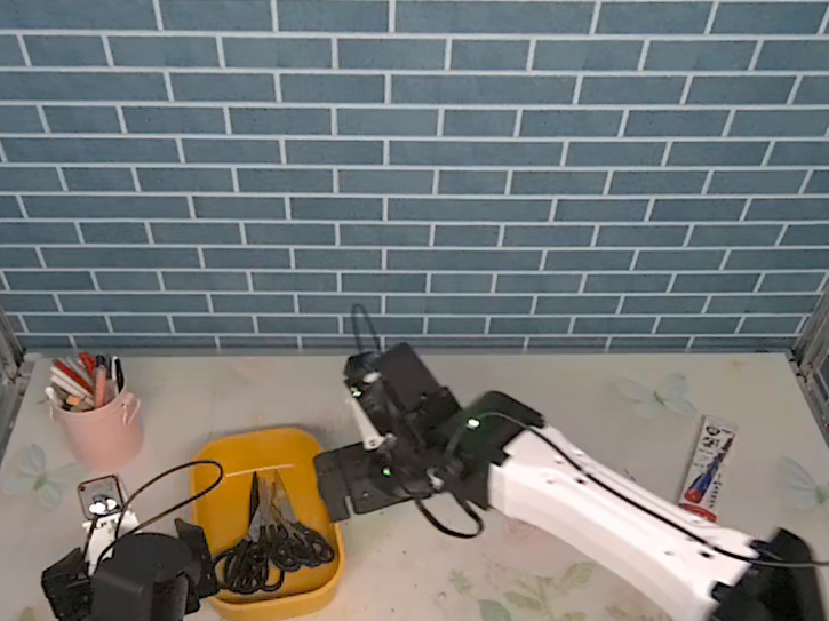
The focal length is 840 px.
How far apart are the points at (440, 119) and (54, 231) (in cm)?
52.5
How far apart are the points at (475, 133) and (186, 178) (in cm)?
35.8
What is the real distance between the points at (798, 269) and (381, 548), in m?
0.700
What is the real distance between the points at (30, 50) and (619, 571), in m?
0.826
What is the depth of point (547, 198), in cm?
106.8
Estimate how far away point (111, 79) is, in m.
0.946
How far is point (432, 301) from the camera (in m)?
1.197
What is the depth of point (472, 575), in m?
1.001
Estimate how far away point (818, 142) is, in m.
1.017
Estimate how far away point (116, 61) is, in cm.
93.3
